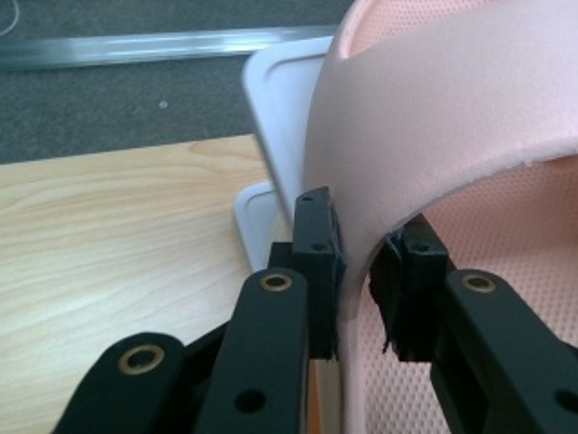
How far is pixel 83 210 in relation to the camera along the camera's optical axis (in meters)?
0.310

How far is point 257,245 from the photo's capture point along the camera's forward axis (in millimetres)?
311

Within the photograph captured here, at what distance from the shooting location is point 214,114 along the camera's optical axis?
3.626 ft

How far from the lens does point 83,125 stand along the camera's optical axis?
1.040 metres

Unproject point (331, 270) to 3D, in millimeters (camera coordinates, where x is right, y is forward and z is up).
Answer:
(9, 77, -11)

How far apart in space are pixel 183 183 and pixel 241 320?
0.922 ft

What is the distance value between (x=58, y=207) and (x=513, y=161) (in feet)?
1.052

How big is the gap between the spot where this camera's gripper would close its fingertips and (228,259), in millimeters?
214

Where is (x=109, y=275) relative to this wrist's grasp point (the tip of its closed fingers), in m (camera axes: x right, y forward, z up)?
(-0.150, 0.185, -0.037)

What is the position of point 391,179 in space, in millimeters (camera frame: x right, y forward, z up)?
(23, 87, 8)

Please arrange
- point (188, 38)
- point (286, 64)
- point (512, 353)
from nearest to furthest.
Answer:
point (512, 353) < point (286, 64) < point (188, 38)

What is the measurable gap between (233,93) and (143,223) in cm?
90.1

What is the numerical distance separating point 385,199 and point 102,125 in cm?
111.2

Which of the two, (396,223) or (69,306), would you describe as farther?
(69,306)

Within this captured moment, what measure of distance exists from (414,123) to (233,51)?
119.8 centimetres

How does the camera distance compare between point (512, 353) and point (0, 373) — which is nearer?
point (512, 353)

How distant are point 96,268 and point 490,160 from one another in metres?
0.291

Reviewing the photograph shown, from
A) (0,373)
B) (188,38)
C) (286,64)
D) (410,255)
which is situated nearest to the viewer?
(410,255)

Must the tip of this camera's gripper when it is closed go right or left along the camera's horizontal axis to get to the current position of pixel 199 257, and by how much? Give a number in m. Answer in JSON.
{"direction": "left", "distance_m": 0.086}

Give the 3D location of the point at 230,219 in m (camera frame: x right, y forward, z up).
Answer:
(-0.048, 0.325, -0.002)

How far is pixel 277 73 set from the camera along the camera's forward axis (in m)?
0.167

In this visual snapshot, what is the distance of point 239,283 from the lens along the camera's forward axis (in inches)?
12.19

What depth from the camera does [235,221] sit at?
324 mm

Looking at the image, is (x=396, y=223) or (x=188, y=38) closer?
(x=396, y=223)

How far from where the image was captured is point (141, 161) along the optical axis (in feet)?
1.083

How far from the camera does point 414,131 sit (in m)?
0.089

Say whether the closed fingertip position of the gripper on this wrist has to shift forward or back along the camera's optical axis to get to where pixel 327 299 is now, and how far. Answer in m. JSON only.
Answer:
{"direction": "back", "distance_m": 0.032}
